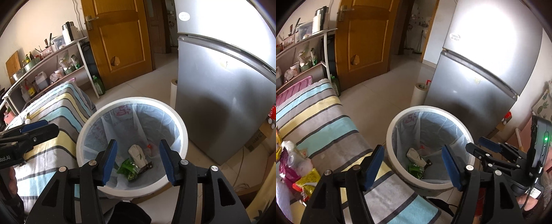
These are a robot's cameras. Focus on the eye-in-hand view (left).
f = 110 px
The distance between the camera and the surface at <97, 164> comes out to 0.07 m.
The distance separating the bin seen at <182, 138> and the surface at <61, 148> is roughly 0.24 m.
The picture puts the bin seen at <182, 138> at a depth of 0.18 m.
